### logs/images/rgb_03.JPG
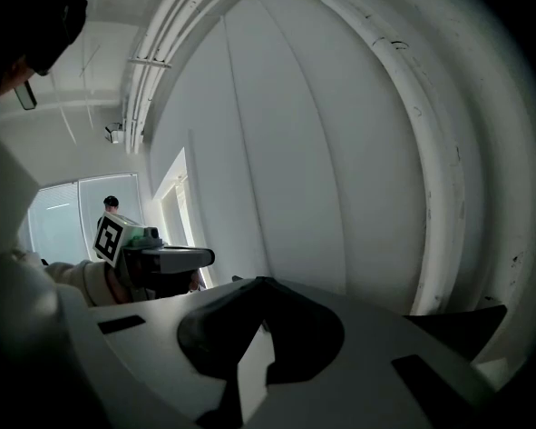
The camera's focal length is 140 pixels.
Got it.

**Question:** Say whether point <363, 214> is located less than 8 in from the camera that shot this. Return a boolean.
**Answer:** false

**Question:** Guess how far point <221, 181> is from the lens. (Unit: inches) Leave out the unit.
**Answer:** 25.4

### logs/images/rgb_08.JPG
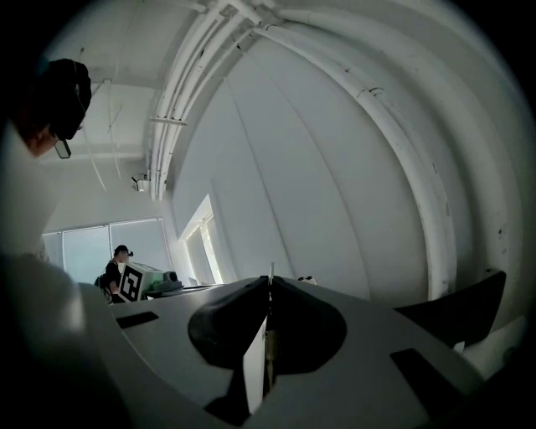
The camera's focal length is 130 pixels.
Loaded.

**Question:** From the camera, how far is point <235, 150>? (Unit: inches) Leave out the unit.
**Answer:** 29.5

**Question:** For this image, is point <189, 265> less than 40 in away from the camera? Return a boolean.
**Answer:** false

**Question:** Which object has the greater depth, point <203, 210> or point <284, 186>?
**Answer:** point <203, 210>

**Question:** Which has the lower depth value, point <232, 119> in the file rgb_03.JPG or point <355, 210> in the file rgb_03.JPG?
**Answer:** point <355, 210> in the file rgb_03.JPG

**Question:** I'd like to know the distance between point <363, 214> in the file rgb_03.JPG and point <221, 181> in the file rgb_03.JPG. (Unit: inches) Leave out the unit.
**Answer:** 23.7

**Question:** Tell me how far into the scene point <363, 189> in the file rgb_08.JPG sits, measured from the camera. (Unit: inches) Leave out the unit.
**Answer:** 13.4

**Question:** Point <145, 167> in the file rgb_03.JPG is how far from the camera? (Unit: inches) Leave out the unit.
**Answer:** 85.7

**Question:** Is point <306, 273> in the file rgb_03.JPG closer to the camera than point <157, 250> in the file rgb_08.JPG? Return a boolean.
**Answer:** true

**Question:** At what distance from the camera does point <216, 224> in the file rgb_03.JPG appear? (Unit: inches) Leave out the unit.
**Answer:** 28.8

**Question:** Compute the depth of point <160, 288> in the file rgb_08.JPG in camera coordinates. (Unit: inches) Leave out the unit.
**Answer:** 6.7

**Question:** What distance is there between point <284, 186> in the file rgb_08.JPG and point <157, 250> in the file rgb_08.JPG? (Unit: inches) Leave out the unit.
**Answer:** 122.4

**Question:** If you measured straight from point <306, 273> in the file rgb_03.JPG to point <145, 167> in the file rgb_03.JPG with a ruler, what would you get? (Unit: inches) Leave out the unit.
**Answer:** 133.9

